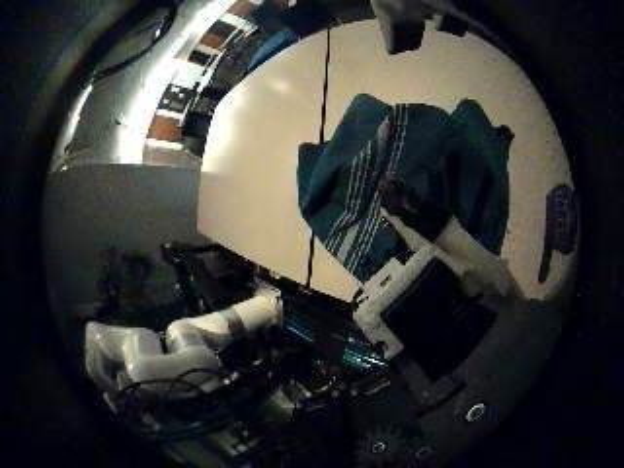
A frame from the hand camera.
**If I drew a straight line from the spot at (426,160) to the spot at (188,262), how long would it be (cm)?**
99.3

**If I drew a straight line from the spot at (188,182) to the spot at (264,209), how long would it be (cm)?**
182.3

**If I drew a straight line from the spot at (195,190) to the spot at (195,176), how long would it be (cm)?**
17.6

